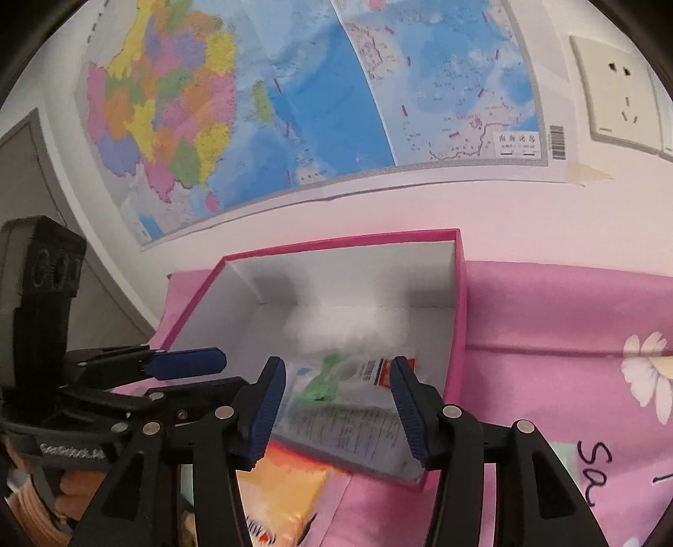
For this image, determine the depth of the point at [428, 501]. Use cm.

About 13.5 centimetres.

For this image, determine the depth of the point at [338, 230]. Use cm.

About 28.6 centimetres.

For this image, determine the depth of the point at [131, 200]. Use cm.

About 45.1 centimetres.

